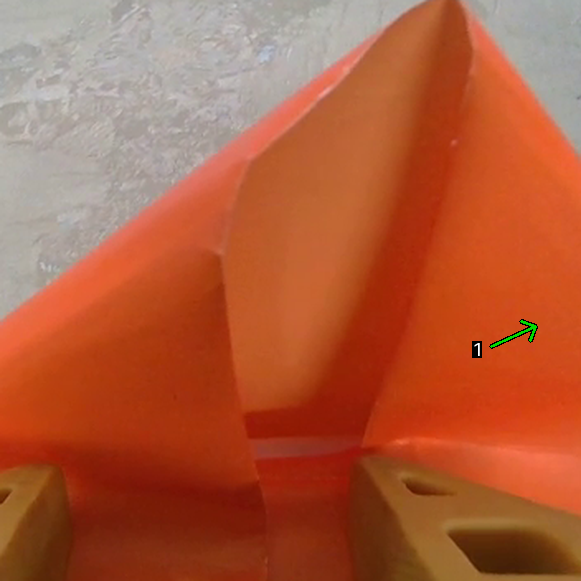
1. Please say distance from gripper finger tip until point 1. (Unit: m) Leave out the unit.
0.050
